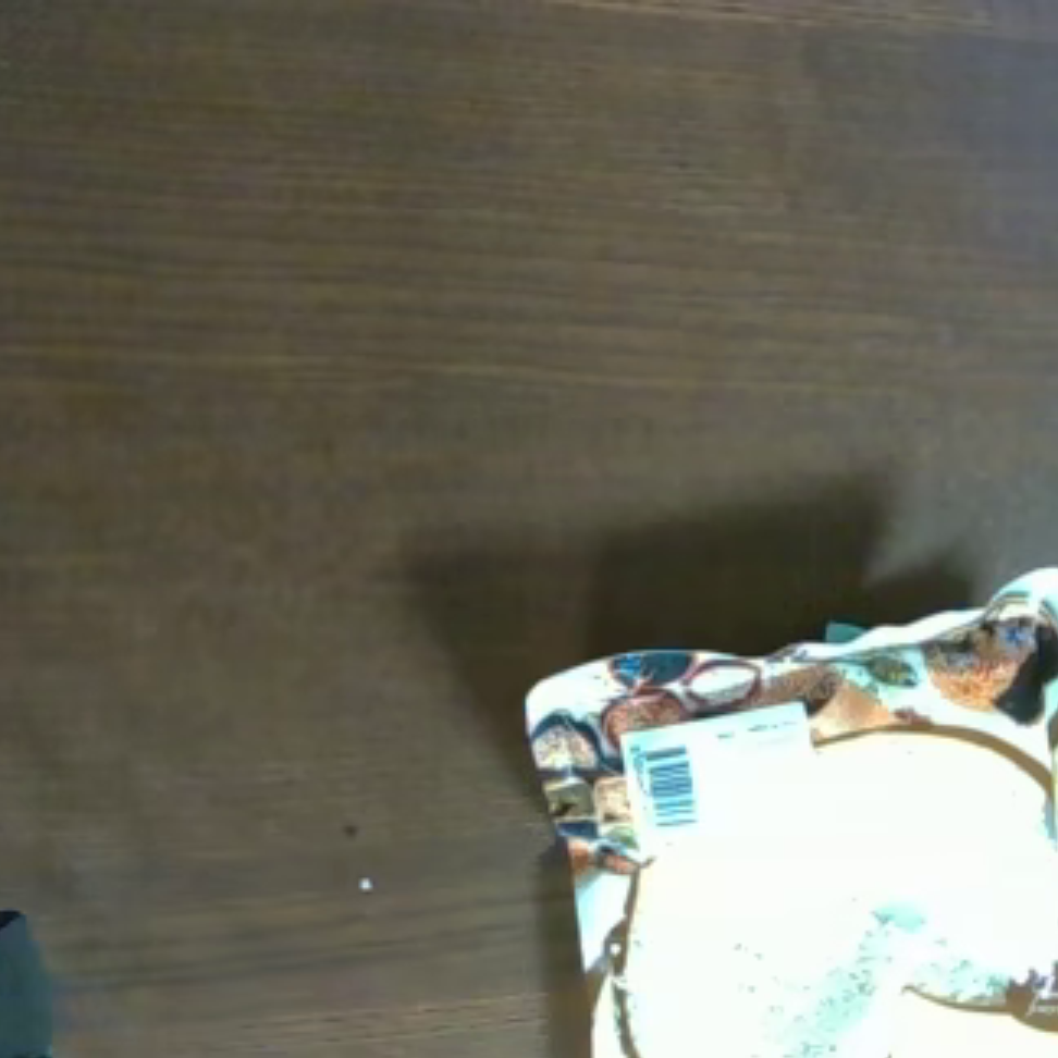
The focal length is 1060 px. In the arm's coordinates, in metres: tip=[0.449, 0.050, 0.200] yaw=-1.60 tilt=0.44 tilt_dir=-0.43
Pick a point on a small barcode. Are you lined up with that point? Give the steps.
Small barcode: pixel (674, 795)
Spot straight below the gripper: (435, 672)
Gap right in the picture ~ 0.061 m
Gap up in the picture ~ -0.028 m
Picture right, in the arm's axes = (cos(yaw), sin(yaw)) = (cos(-1.60), sin(-1.60)) = (-0.029, -1.000)
Picture up, in the arm's axes = (-sin(yaw), cos(yaw)) = (1.000, -0.029)
Move = gap right * picture right + gap up * picture up = 0.061 * (-0.029, -1.000) + (-0.028) * (1.000, -0.029) = (-0.030, -0.060) m
Target = tip + move = (0.449, 0.050) + (-0.030, -0.060) = (0.419, -0.010) m
Length of the move = sqrt((-0.030)**2 + (-0.060)**2) = 0.067 m
Lined up (within 0.02 m)? 0.067 >= 0.02, so no
